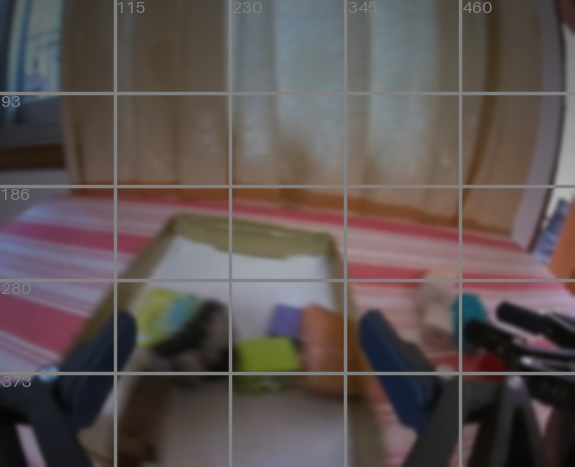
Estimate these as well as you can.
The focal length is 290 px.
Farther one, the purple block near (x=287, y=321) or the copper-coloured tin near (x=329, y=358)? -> the purple block
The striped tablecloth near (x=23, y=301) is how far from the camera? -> 0.195 m
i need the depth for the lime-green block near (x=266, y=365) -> 0.176 m
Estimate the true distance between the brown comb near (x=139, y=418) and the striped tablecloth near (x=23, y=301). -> 0.195 m
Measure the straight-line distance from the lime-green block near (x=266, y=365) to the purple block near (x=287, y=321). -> 0.062 m
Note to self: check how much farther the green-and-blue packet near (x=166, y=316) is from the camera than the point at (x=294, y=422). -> 0.034 m
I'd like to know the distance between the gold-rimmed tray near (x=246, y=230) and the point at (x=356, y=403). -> 0.236 m
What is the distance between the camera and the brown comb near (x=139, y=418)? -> 0.140 m
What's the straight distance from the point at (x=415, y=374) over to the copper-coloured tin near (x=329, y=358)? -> 0.128 m
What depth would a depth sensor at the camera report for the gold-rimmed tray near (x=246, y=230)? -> 0.345 m
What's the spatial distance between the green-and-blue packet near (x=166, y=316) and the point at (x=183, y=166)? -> 0.335 m
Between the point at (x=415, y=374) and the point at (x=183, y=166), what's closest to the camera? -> the point at (x=415, y=374)
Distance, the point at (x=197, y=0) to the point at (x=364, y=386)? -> 0.529 m
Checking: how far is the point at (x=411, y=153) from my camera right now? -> 0.498 m
